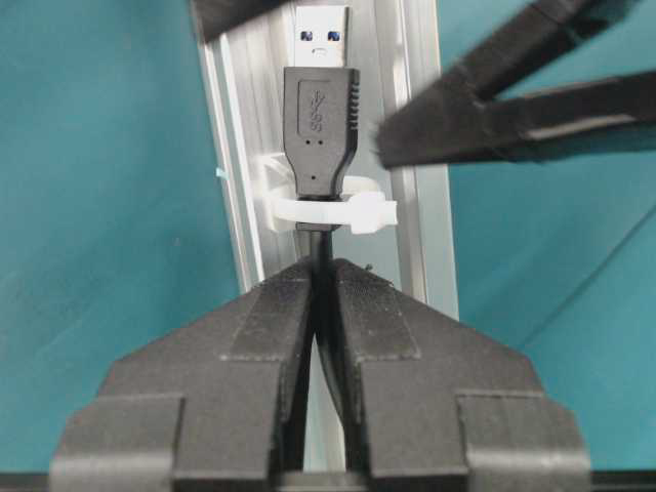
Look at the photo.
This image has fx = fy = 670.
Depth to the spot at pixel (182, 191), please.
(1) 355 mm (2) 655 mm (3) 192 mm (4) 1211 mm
3
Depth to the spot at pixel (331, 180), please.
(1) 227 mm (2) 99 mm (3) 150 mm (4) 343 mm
3
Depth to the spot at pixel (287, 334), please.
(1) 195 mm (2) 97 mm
2
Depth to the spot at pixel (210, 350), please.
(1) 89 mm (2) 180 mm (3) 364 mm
1
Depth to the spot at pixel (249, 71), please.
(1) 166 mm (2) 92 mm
1
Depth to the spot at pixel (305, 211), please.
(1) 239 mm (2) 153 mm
2
